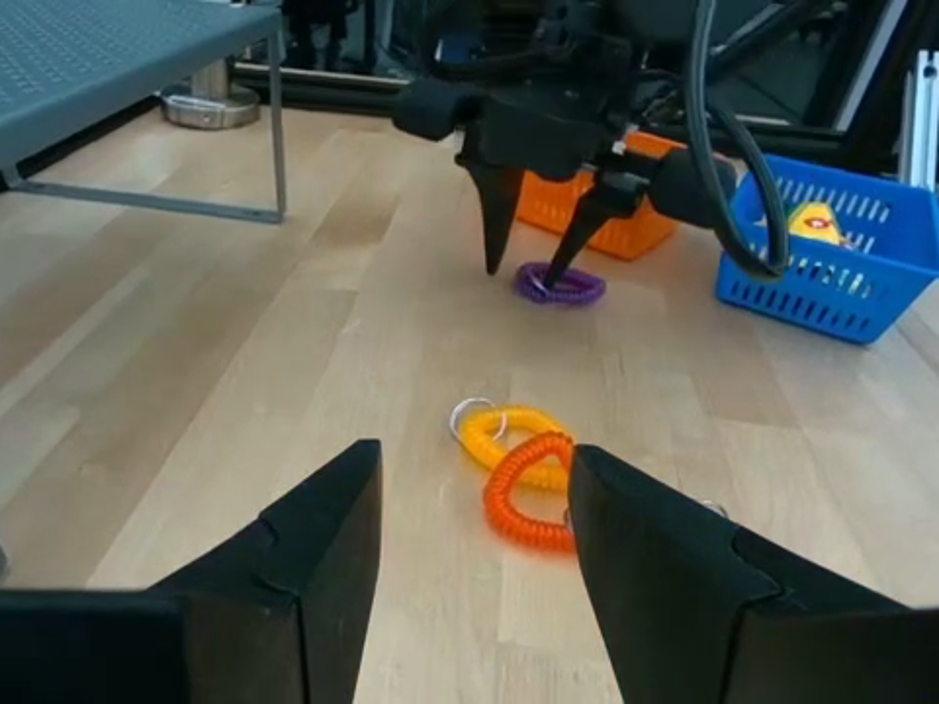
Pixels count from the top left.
fingers to the blue basket located at (844, 292) how far
I need it in meters.
=> 0.336 m
What lateral offset do the fingertips have to make up to be aligned with the orange plastic basket located at (626, 237), in meters?
=> right: 0.135 m
How far ahead of the fingertips is the orange plastic basket located at (626, 237), measured along the gripper's pointing direction, in meters?
=> 0.337 m
